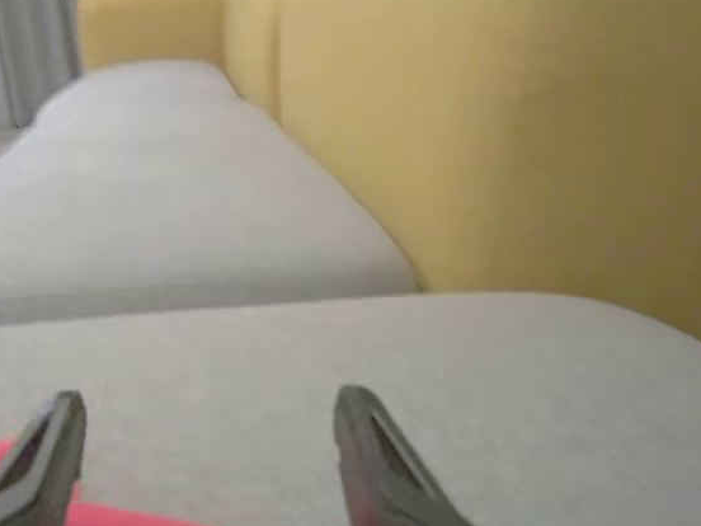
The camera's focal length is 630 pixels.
Operator: From the camera, how far is pixel x=281, y=389?
1. 0.7 metres
2. 0.3 metres
Robot: 2.
Operator: How far away does pixel x=373, y=3 sit from the point where this was shot?
1. 1.3 metres
2. 0.6 metres
3. 0.9 metres
4. 0.4 metres
Robot: 3.
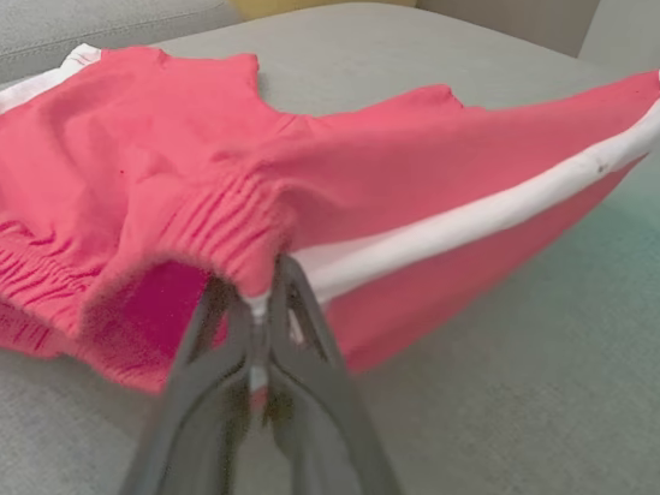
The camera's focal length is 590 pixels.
Operator: From the camera, how far is pixel x=458, y=72?
1. 1.1 metres
2. 0.5 metres
Robot: 2.
Operator: How far away does pixel x=537, y=324 sit from the point where this was shot?
1. 1.2 metres
2. 0.6 metres
3. 0.3 metres
4. 0.1 metres
Robot: 3.
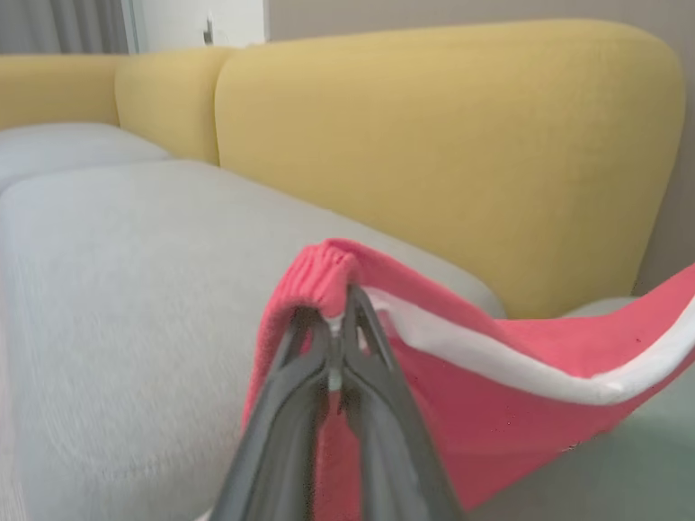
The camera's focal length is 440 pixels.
Operator: From the camera, how far is pixel x=617, y=112?
1. 0.5 metres
2. 0.8 metres
Robot: 1.
Operator: How far away does pixel x=434, y=194 sit from the point where this was shot?
1. 2.9 metres
2. 0.7 metres
3. 1.4 metres
4. 5.9 metres
Robot: 2.
